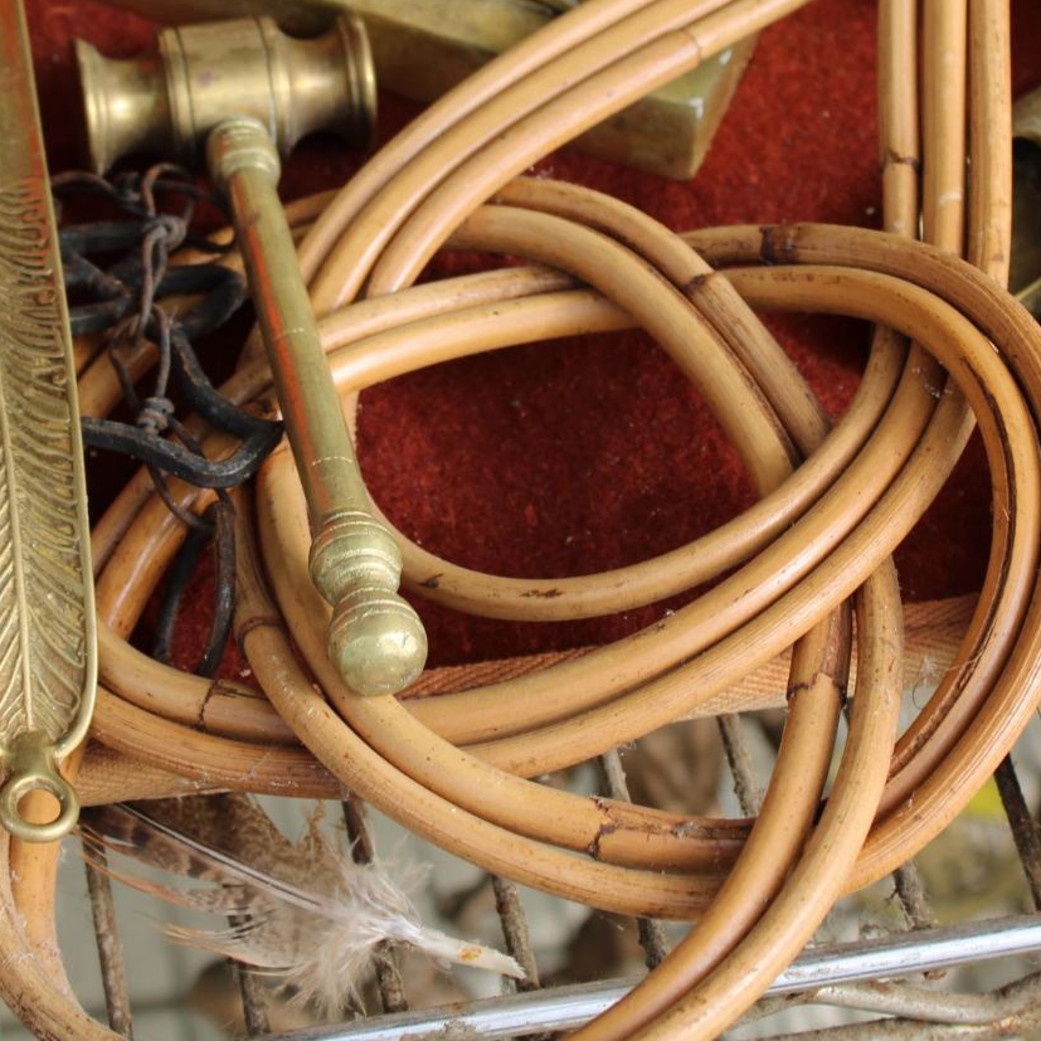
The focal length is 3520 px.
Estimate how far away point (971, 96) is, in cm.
75.3
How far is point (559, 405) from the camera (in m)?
0.765
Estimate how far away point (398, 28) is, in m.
0.790
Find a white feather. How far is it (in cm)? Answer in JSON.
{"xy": [275, 896], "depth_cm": 69.9}
